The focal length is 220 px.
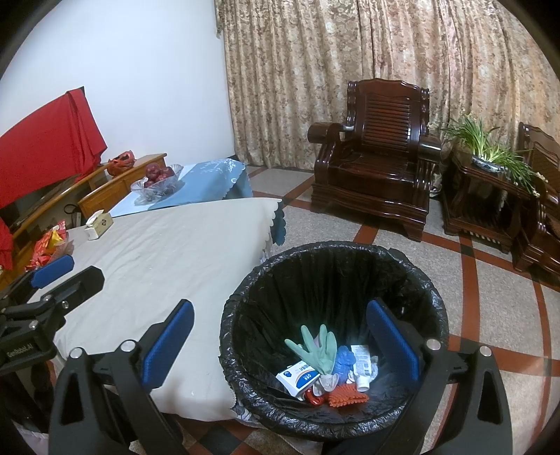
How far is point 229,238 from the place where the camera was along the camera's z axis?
20.60 inches

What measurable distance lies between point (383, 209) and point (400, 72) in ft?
4.167

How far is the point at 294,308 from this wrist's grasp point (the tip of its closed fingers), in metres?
0.332

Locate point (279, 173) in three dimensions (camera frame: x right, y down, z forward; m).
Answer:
(-0.010, -0.726, 2.327)

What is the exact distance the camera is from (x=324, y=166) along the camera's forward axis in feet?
4.337

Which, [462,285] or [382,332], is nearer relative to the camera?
[382,332]

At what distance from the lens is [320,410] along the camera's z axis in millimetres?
230

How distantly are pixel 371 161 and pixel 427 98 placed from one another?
75.3cm

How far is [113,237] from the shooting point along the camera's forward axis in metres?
0.615

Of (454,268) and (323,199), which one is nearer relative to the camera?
(454,268)

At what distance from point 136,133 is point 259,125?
4.646 ft

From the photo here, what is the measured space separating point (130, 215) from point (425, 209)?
4.973 ft

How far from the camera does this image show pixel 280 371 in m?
0.371

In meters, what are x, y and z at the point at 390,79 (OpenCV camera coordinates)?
(0.927, -1.349, 1.264)

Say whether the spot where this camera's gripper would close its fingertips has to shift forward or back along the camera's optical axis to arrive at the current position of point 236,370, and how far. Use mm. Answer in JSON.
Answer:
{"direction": "forward", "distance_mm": 103}

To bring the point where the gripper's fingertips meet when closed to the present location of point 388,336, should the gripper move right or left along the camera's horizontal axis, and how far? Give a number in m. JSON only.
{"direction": "right", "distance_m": 0.050}

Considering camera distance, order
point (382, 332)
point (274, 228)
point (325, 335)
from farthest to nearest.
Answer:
1. point (274, 228)
2. point (325, 335)
3. point (382, 332)

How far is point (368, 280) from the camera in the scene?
0.392 metres

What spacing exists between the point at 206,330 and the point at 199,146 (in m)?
2.381

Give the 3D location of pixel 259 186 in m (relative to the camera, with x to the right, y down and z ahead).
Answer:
(-0.209, -0.515, 2.078)

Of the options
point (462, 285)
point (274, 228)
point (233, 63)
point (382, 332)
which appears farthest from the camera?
point (233, 63)

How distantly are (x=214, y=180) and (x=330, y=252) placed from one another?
74.3 centimetres

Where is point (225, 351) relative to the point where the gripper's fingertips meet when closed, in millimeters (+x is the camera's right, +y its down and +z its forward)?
(-75, 116, 127)

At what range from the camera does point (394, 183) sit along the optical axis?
110.2 cm

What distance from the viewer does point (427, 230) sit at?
1236mm

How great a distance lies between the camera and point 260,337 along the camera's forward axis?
1.161ft

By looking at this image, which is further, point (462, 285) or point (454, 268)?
point (454, 268)
